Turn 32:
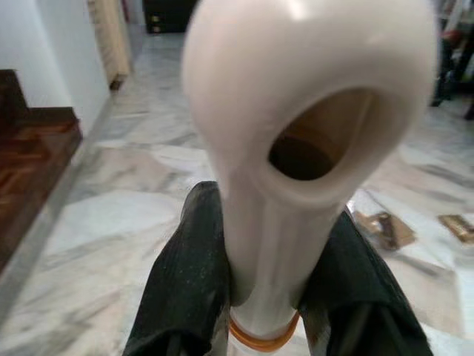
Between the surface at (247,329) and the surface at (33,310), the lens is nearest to the surface at (247,329).
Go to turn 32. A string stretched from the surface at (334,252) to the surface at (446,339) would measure 0.981 metres.
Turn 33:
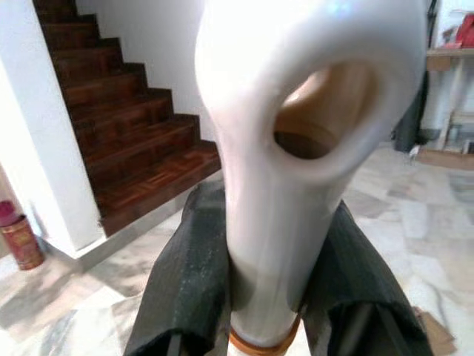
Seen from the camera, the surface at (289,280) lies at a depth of 0.063 metres.
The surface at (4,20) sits 0.871 metres from the camera.
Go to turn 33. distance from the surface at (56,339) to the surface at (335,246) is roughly 1.195 metres
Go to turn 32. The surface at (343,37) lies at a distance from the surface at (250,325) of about 0.073 metres.
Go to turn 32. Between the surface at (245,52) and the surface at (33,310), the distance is 1.039 metres.
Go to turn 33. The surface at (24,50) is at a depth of 0.919 metres.
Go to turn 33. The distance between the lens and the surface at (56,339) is 0.959 metres.
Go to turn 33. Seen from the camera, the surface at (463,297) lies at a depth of 1.010 metres.
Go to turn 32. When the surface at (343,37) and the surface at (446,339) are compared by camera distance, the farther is the surface at (446,339).
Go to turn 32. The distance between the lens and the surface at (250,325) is 0.082 metres.
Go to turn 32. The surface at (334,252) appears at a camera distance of 0.064 metres.
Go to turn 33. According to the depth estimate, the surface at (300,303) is 0.073 metres from the camera.
